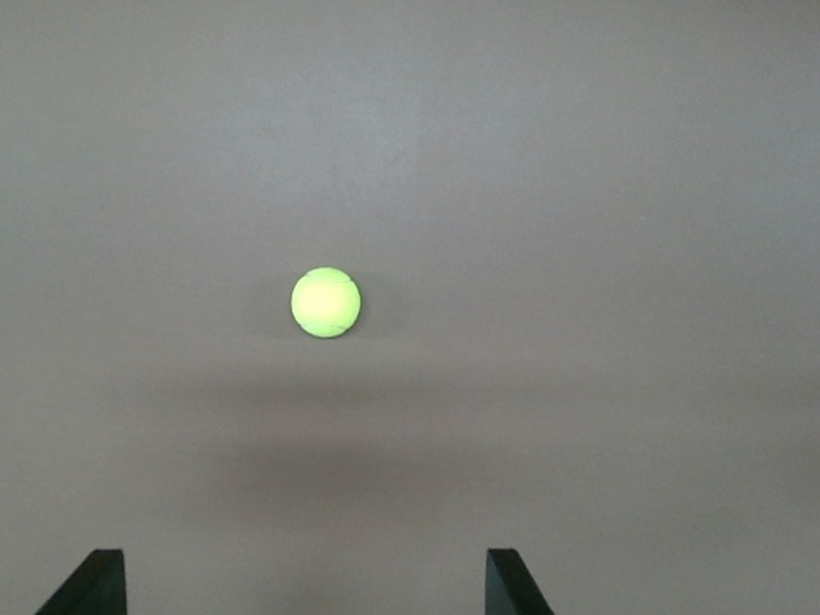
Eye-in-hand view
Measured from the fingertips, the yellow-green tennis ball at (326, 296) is 41.3 cm away.
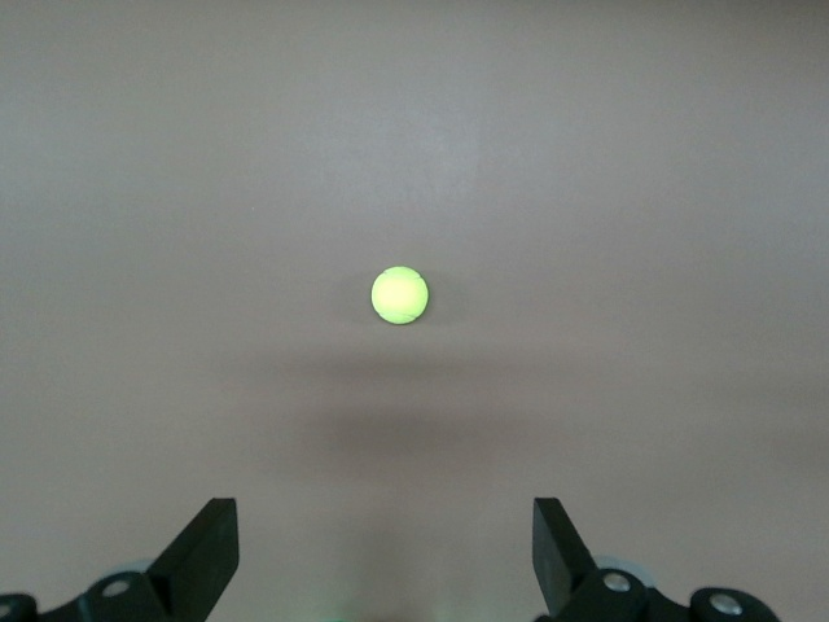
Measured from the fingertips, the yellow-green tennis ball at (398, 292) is 41.3 cm away.
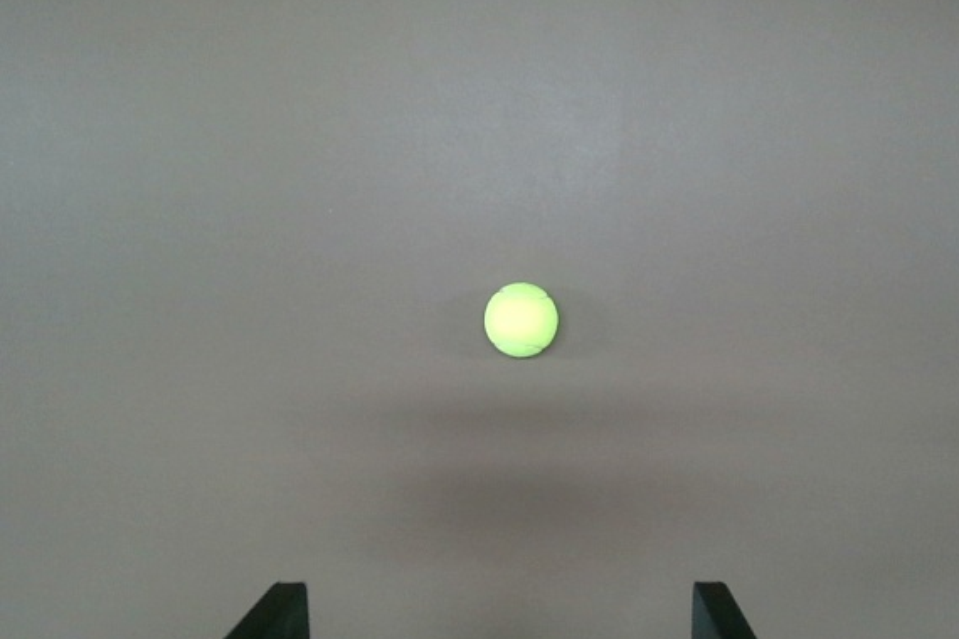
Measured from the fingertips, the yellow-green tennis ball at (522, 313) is 41.3 cm away.
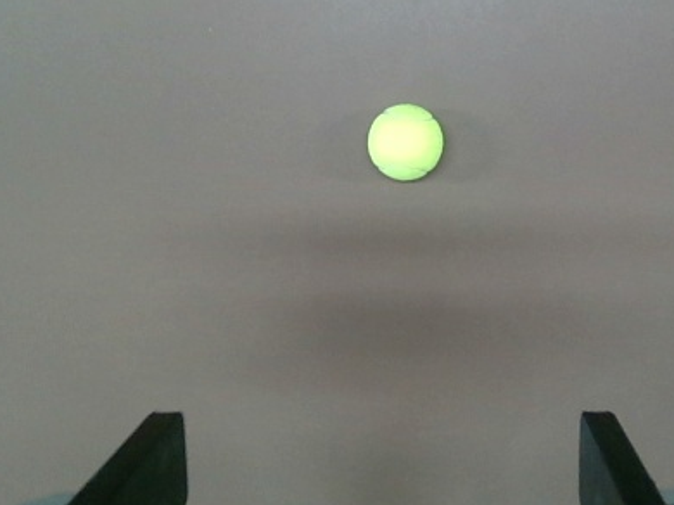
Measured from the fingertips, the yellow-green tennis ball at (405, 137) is 41.3 cm away.
